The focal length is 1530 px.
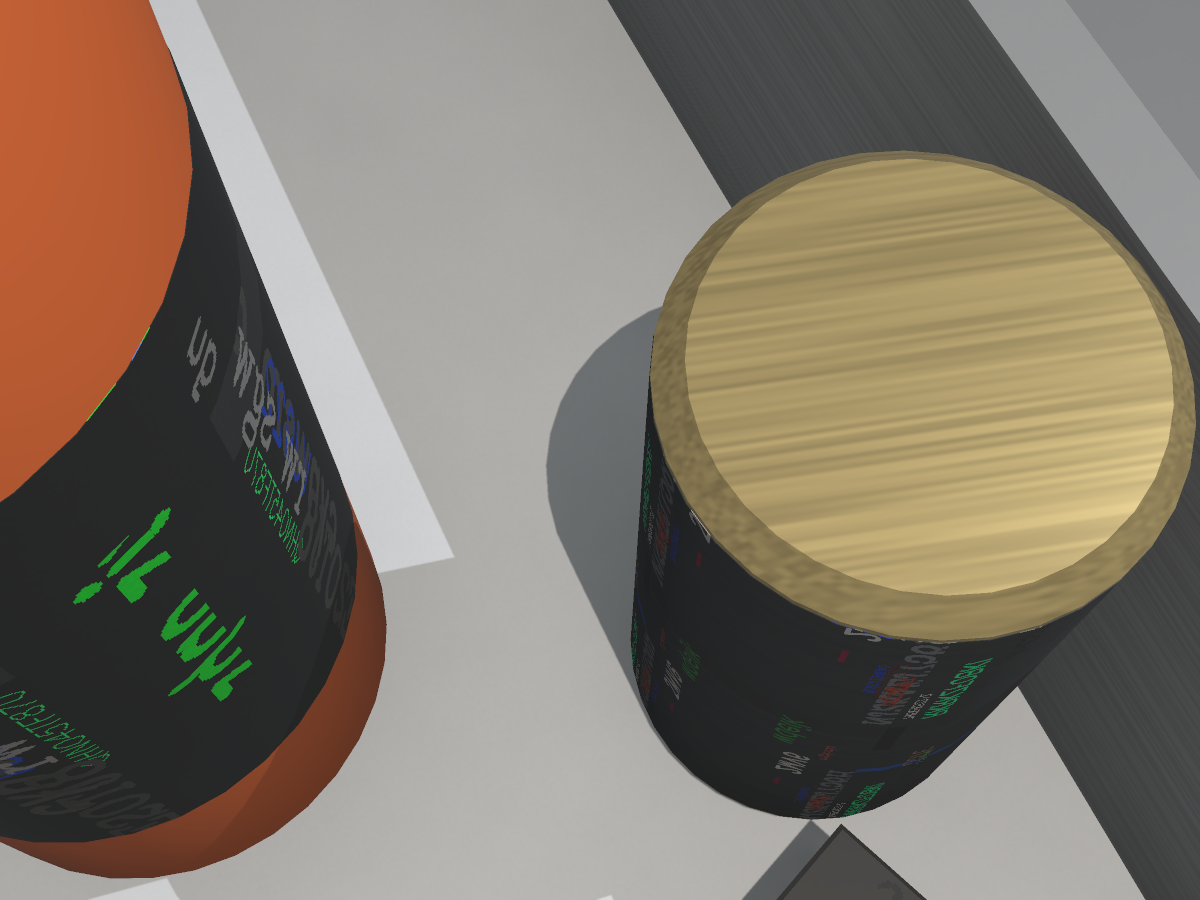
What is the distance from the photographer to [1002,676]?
19.6 cm

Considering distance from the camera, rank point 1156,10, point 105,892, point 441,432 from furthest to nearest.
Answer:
point 1156,10 > point 441,432 > point 105,892

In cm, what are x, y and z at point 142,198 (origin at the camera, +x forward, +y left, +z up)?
(13.9, 4.2, 2.3)

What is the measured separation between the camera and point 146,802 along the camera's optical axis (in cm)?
22.8

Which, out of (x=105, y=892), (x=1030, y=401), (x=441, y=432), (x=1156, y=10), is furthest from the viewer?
(x=1156, y=10)

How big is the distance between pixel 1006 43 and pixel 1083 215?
2.8 centimetres

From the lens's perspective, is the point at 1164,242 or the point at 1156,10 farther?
the point at 1156,10

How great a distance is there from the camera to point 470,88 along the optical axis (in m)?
0.346

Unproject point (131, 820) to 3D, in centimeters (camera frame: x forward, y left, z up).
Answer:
(23.4, 7.2, -5.7)

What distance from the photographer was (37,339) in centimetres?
12.9

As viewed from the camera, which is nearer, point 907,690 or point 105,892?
point 907,690

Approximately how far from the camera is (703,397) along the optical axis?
0.180 metres

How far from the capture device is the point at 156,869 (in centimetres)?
27.0

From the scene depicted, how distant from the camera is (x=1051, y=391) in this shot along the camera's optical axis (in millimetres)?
181

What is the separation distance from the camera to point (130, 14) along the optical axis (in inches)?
5.28

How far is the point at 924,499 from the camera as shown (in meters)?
0.175

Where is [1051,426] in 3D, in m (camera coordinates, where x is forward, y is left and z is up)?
(0.179, -0.053, 0.003)

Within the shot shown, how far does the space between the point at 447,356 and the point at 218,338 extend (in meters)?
0.154

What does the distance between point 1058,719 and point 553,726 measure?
9.3 cm

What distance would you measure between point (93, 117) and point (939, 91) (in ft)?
0.449

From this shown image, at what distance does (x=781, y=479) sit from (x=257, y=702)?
9.3 cm

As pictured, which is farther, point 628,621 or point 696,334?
point 628,621

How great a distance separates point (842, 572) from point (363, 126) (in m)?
0.207
